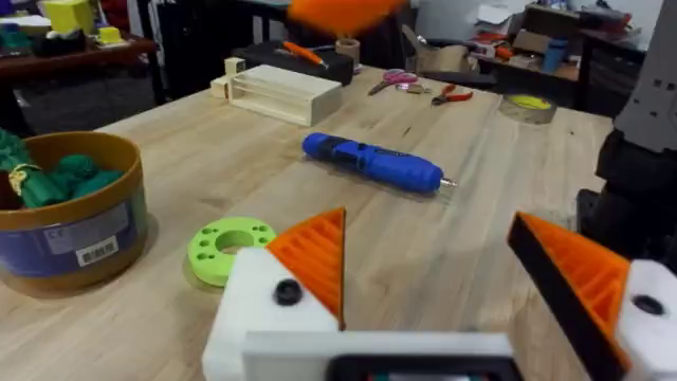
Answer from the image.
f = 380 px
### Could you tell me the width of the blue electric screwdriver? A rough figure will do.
It's about 45 mm across.

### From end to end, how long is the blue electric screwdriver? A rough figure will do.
224 mm end to end.

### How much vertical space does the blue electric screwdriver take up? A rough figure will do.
I'd say 42 mm.

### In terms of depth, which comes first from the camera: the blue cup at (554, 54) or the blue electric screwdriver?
The blue electric screwdriver is closer to the camera.

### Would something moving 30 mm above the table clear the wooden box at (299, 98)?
No.

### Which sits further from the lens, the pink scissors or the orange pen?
The pink scissors is further away.

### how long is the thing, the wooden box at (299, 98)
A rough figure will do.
Looks like 215 mm.

